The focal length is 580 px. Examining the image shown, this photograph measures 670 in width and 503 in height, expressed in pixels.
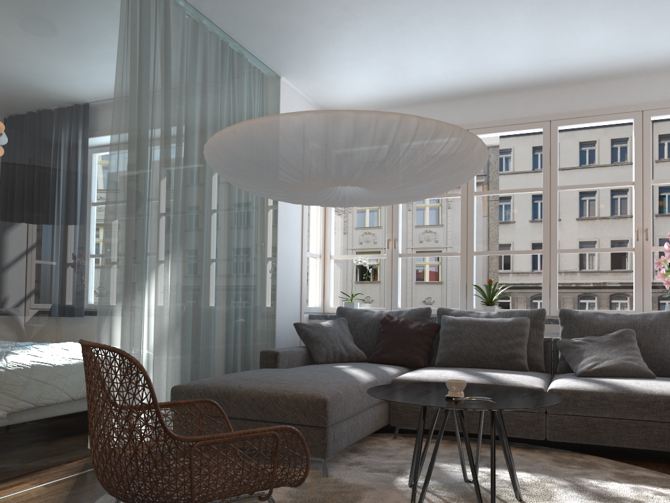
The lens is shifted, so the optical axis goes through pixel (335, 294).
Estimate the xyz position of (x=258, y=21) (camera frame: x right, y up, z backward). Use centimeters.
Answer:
(-52, 185, -393)

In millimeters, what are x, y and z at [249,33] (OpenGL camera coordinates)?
(-603, 1847, -4084)

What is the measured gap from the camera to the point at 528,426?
3.42m

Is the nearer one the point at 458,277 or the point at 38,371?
the point at 38,371

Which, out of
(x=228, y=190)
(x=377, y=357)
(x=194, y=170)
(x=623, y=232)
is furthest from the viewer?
(x=623, y=232)

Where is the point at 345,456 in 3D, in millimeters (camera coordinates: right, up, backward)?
(57, -916, -3278)

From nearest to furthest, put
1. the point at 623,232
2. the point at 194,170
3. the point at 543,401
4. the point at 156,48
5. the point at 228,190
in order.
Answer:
the point at 543,401 → the point at 156,48 → the point at 194,170 → the point at 228,190 → the point at 623,232

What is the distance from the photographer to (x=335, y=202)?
129 inches

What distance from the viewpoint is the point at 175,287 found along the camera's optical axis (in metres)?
3.57

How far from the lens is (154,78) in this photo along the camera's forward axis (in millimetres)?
3396

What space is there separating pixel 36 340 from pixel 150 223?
99 cm

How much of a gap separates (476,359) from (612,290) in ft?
180

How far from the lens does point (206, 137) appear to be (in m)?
3.87

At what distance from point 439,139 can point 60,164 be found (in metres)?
1.79

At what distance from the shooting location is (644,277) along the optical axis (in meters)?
4.56

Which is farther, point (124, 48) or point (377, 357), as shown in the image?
point (377, 357)

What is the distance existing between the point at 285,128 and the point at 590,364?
8.35 feet

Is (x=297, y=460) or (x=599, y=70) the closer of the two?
(x=297, y=460)

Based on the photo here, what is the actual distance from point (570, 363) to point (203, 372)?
247cm

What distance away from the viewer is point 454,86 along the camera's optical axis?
4.98 m

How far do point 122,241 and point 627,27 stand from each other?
357cm

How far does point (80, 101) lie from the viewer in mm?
2895

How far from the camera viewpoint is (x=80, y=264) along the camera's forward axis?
2899 mm
